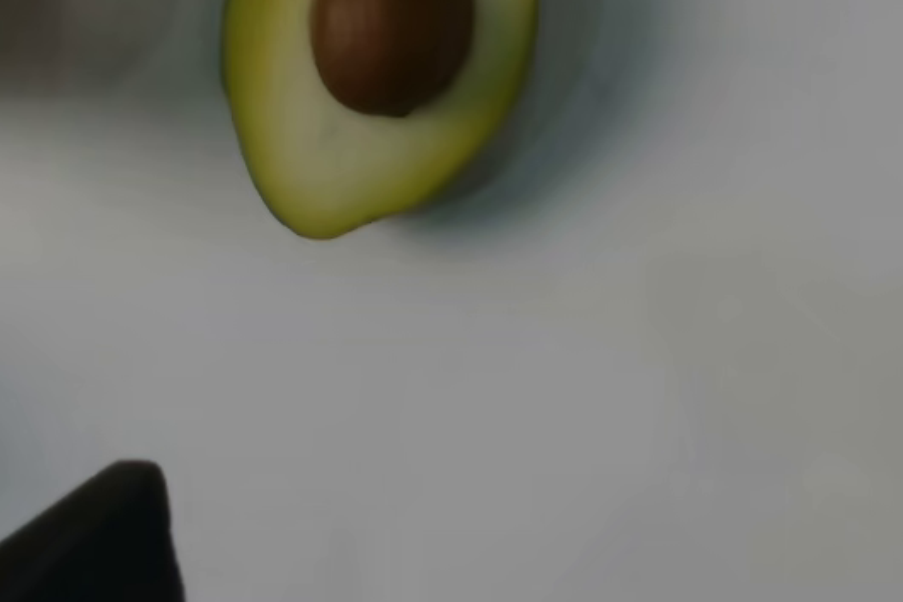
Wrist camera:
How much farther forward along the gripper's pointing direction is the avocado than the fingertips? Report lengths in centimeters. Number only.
10.5
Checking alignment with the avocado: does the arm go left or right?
left
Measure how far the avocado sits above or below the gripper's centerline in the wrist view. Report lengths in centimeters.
up 3.3
